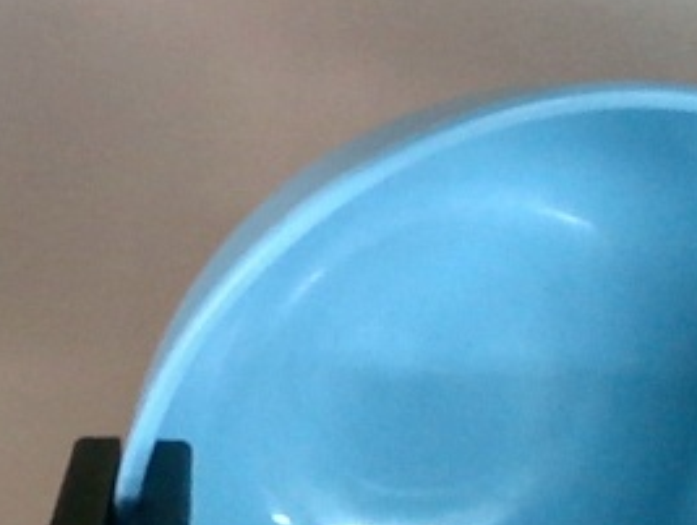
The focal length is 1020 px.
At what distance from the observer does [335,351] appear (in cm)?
18.9

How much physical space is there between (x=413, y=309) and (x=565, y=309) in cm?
2.7

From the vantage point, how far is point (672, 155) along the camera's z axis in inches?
6.65

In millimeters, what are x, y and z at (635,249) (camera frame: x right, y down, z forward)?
(49, -3, 184)

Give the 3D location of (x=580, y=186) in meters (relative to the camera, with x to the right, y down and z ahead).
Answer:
(0.038, -0.013, 0.177)

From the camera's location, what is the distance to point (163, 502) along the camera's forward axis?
0.141m

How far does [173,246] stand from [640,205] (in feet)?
0.755

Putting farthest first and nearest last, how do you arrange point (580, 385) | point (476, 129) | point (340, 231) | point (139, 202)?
point (139, 202) > point (580, 385) > point (340, 231) > point (476, 129)

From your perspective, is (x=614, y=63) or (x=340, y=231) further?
(x=614, y=63)

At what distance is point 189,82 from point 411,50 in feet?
0.263

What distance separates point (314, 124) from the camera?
0.368 metres

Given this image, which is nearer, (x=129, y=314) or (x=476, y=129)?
(x=476, y=129)

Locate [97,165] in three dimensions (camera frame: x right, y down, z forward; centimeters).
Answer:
(-9.2, -3.5, 36.3)

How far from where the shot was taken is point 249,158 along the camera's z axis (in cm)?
37.0

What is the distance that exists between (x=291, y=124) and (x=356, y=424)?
0.624 feet

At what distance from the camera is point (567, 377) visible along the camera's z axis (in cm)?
19.8

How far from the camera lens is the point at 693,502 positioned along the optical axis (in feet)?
0.650

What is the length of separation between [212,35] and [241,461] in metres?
0.203

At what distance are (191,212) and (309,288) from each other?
20.0 centimetres

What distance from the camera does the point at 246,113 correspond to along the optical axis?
0.364m

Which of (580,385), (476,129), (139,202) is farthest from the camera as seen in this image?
(139,202)

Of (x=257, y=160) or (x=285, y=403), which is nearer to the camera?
(x=285, y=403)

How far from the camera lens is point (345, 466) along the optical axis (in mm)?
198
